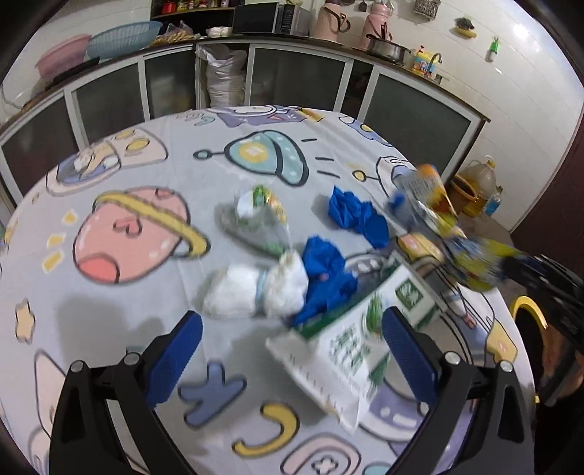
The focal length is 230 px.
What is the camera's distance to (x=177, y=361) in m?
0.08

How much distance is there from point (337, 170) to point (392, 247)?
154 mm

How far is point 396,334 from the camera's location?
0.297 feet

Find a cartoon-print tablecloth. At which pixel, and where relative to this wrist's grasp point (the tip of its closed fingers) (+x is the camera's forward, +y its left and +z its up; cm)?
(120, 175), offset (11.9, 25.4, 14.3)

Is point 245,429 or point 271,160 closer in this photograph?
point 245,429

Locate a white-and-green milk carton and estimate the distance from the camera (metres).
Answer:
[350,344], 0.149 metres

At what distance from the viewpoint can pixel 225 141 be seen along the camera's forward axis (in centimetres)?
32.9

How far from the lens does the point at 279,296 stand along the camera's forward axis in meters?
0.16

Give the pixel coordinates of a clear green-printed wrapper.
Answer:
(263,216)

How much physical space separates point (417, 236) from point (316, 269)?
0.17 m

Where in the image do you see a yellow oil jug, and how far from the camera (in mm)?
[478, 186], 1211 mm

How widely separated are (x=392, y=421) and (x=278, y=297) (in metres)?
0.15

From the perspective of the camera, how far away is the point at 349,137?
1.360 ft

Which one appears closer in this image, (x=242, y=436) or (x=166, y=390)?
(x=166, y=390)

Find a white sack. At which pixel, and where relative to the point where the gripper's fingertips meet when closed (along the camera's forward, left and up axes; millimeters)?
(225, 80), offset (997, 442, 1144)

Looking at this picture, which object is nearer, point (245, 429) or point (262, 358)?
point (245, 429)

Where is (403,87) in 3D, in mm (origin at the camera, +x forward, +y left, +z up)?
(790, -551, 798)

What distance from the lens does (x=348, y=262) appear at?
8.84 inches

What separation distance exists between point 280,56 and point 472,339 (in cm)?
142.4

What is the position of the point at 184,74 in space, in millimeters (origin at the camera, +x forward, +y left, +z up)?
(1058, 736, 1199)

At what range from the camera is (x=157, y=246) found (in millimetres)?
195

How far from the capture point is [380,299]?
173 mm
